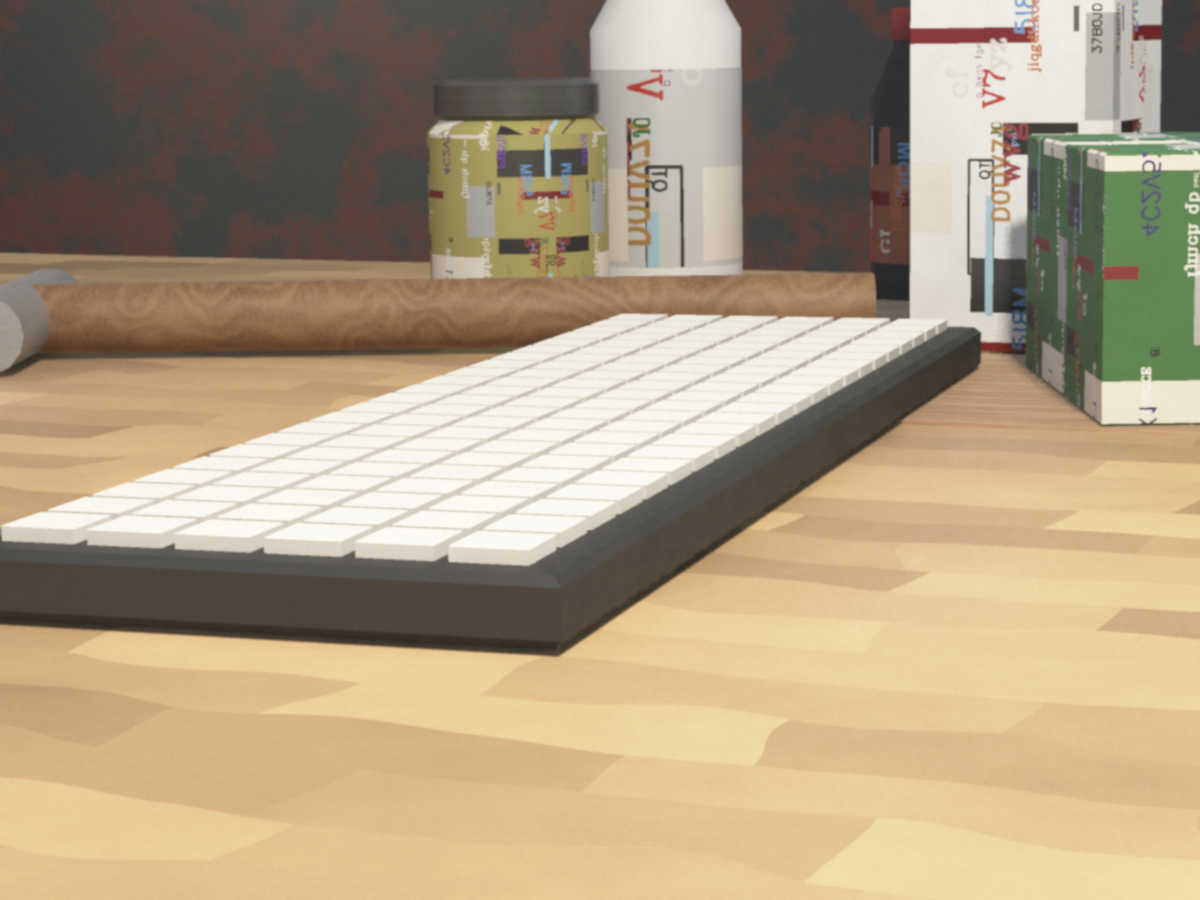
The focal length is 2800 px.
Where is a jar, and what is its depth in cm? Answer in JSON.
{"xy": [518, 179], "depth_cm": 104.9}
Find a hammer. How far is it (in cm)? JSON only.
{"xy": [385, 310], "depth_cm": 98.3}
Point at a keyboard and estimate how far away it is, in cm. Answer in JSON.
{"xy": [488, 486], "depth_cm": 59.6}
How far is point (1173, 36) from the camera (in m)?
3.51
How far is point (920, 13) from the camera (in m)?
0.95
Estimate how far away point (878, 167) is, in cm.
115.1
